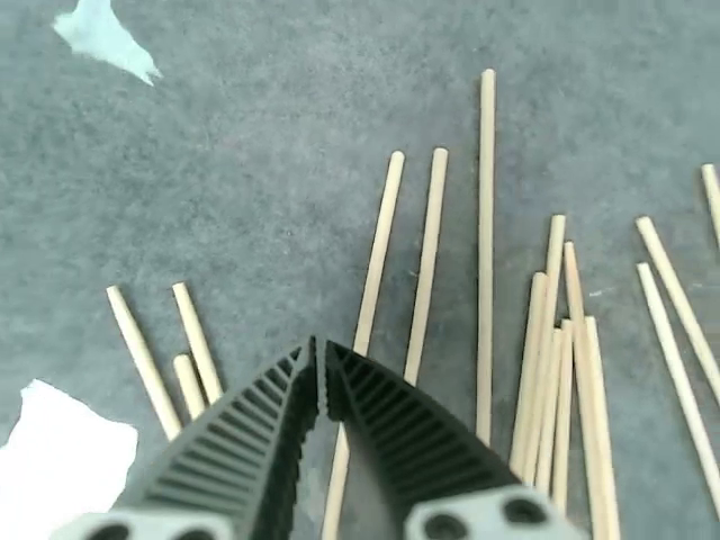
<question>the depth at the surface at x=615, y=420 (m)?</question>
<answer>0.226 meters</answer>
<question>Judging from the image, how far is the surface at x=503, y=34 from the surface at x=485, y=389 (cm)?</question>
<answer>15.6 centimeters</answer>
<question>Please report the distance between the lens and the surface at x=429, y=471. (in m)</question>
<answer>0.084 meters</answer>
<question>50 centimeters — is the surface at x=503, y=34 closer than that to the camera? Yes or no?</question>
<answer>yes</answer>
